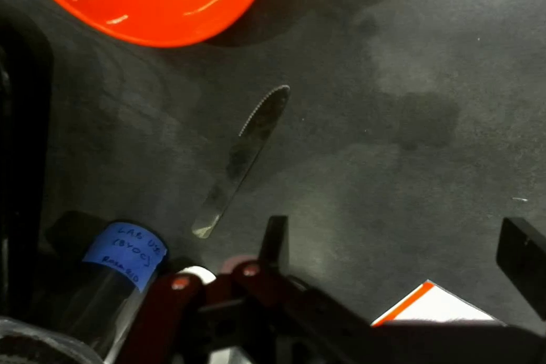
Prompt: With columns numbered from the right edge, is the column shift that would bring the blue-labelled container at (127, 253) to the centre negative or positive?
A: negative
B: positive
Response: A

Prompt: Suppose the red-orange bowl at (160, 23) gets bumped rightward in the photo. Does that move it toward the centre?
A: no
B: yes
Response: B

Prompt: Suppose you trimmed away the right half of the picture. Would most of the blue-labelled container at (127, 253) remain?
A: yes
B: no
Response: A

